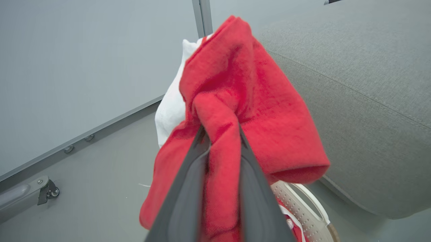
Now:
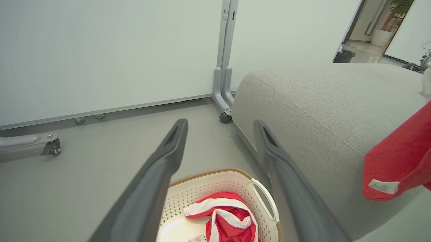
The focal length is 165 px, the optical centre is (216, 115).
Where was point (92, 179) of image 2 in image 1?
[103, 214]
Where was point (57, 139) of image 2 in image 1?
[49, 181]
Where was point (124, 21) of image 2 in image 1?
[66, 19]
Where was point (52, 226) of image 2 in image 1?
out of view
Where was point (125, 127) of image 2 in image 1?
[119, 142]
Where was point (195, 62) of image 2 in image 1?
[173, 44]
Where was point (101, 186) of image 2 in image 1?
[115, 220]
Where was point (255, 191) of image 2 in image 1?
[290, 189]
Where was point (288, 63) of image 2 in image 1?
[280, 14]
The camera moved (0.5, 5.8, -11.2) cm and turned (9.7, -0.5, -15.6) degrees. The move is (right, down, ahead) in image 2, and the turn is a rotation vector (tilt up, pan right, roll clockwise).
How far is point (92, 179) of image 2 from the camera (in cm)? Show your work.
Match in image 1: (103, 214)
Lens distortion: too large to triangulate
Depth: about 55.3 cm
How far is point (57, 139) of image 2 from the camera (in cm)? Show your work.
Match in image 1: (49, 181)
Lens distortion: too large to triangulate
Depth: about 60.0 cm
